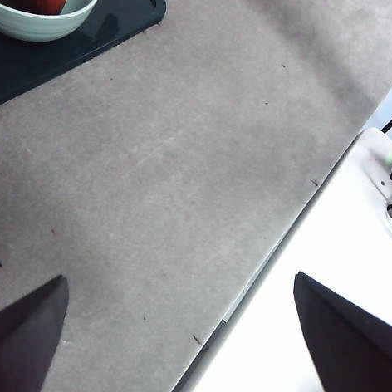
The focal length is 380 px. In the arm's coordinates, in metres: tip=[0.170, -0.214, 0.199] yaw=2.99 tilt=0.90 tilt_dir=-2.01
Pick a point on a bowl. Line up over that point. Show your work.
Bowl: at (35, 26)
Going straight down, the gripper lands at: (102, 348)
Offset right in the image ≈ -0.081 m
Offset up in the image ≈ 0.218 m
Image right, in the arm's axes = (cos(yaw), sin(yaw)) = (cos(2.99), sin(2.99)) = (-0.989, 0.151)
Image up, in the arm's axes = (-sin(yaw), cos(yaw)) = (-0.151, -0.989)
Move = offset right × image right + offset up × image up = -0.081 × (-0.989, 0.151) + 0.218 × (-0.151, -0.989) = (0.047, -0.228) m
New position = tip + move = (0.170, -0.214) + (0.047, -0.228) = (0.217, -0.442) m
Length of the move = √(0.047² + (-0.228)²) = 0.233 m
Lined up before the move (within 0.02 m)? 0.233 ≥ 0.02, so no
